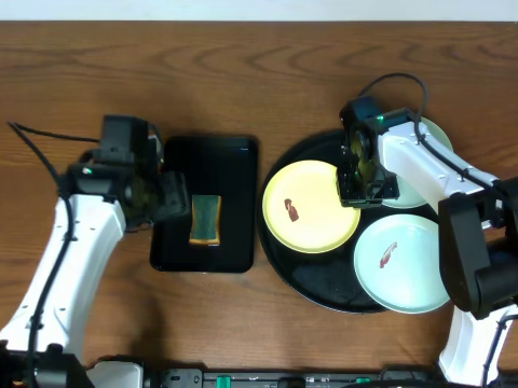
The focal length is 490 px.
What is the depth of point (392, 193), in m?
0.839
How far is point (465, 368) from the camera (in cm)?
62.4
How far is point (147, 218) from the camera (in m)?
0.728
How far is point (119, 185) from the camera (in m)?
0.542
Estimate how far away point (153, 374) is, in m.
0.714
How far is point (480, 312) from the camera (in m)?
0.518
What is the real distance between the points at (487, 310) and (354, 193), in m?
0.351
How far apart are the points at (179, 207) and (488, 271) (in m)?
0.417
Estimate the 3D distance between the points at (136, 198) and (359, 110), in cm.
37.5
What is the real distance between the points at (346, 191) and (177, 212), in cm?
29.6
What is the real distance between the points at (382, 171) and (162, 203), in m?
0.334
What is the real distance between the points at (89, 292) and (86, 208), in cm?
8.9
